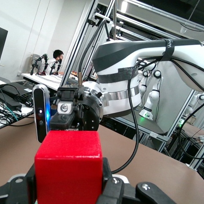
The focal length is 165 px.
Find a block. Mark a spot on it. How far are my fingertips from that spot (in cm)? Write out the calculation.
Where the fingertips would meet: at (71, 166), depth ≈ 16.4 cm
Block: at (68, 165), depth ≈ 11.1 cm
Forward = object depth - fingertip depth = 11.1 - 16.4 = -5.3 cm
Right of the fingertips ≈ 0.1 cm
Down from the fingertips ≈ -2.0 cm
Straight-line distance = √(forward² + right² + down²) = √((-5.3)² + 0.1² + (-2.0)²) = 5.7 cm
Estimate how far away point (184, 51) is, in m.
0.357
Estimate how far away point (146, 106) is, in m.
2.456
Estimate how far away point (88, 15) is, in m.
1.238
